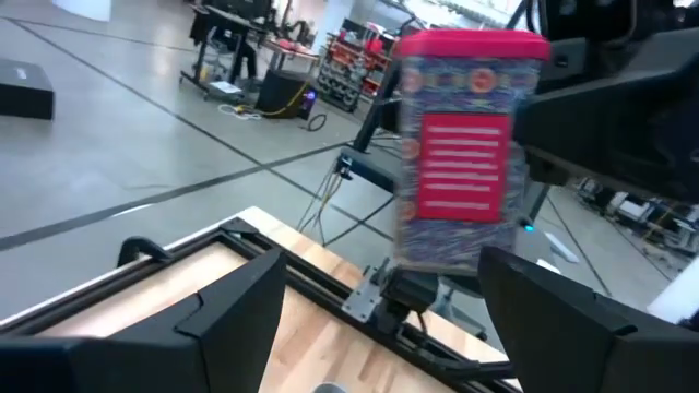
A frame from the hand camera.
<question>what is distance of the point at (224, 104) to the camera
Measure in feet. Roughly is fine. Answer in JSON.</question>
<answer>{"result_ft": 15}</answer>
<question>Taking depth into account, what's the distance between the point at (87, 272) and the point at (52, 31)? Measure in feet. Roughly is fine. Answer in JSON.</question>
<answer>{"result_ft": 14}</answer>
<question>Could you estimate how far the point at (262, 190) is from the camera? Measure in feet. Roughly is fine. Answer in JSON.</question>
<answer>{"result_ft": 10}</answer>
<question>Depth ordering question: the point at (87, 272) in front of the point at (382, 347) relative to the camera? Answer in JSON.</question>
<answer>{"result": false}</answer>
